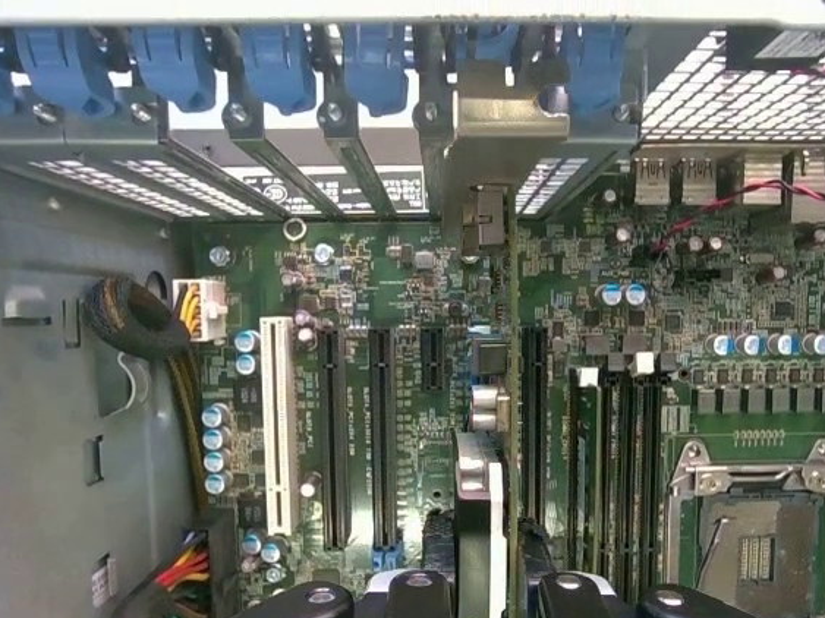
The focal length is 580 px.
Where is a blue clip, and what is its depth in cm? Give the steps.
Location: (282, 66)
Edges: (248, 74), (309, 62)
Apparent span = √((309 - 248)² + (74 - 62)²) = 62 px
Physical span ≈ 1.2 cm
Depth = focal length · physical span / apparent span = 580 · 1.2 / 62 = 11.2 cm
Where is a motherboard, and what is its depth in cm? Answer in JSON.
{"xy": [602, 280], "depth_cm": 23.4}
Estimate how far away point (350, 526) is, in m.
0.240
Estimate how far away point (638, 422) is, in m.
0.237
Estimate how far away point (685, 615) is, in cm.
9.4
